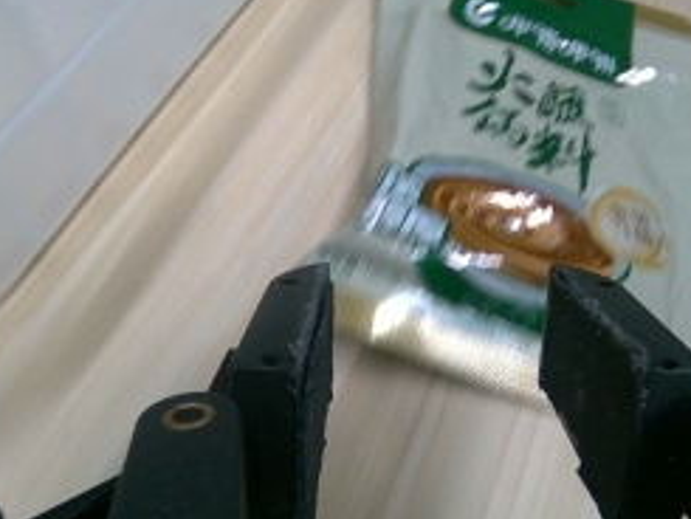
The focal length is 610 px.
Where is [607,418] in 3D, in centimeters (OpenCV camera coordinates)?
(3.5, 2.1, 7.8)

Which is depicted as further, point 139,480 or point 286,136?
point 286,136

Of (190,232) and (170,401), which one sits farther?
(190,232)

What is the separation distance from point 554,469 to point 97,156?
149mm

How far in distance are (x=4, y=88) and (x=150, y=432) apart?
0.573ft

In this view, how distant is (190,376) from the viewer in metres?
0.160

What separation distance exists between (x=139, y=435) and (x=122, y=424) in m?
0.096

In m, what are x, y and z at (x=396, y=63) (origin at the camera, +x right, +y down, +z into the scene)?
(0.018, -0.067, 0.209)

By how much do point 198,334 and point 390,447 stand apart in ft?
0.193

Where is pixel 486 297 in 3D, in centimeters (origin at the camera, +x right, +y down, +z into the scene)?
(3.8, 1.0, 16.1)

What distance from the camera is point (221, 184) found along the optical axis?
191 mm

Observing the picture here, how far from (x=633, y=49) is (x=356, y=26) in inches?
4.27

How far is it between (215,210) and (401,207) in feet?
0.190

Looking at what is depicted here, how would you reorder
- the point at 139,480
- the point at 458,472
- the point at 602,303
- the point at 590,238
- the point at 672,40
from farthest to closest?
the point at 672,40 > the point at 590,238 > the point at 458,472 > the point at 602,303 > the point at 139,480

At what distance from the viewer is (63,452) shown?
0.149 meters

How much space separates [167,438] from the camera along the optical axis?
6.6cm

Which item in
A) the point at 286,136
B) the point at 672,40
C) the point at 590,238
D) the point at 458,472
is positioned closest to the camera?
the point at 458,472

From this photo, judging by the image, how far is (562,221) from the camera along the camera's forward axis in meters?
0.177

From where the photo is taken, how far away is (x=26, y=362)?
0.159m

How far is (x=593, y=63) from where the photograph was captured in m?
0.228

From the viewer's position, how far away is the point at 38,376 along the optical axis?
158 mm

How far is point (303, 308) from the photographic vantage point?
8.9cm

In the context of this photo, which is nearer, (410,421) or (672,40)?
(410,421)
